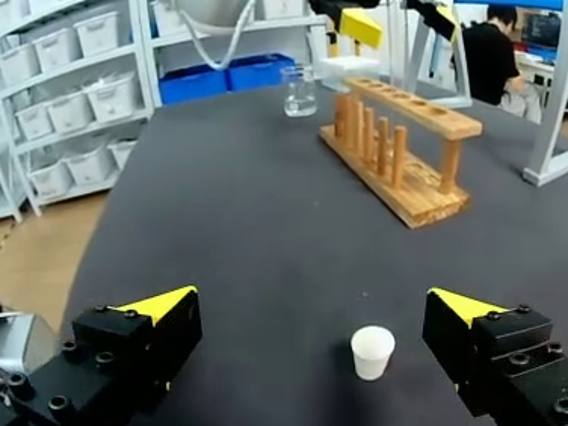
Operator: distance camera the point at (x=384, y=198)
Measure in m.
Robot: 0.290 meters, roughly.
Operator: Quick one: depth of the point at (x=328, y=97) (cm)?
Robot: Approximately 65.0 centimeters.
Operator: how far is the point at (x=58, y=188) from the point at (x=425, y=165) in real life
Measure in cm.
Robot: It comes to 233.6 centimeters.
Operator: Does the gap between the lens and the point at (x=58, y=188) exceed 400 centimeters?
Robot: No
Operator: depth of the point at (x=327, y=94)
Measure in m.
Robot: About 0.671 meters.
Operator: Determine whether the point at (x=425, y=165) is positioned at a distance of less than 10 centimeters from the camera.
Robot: No
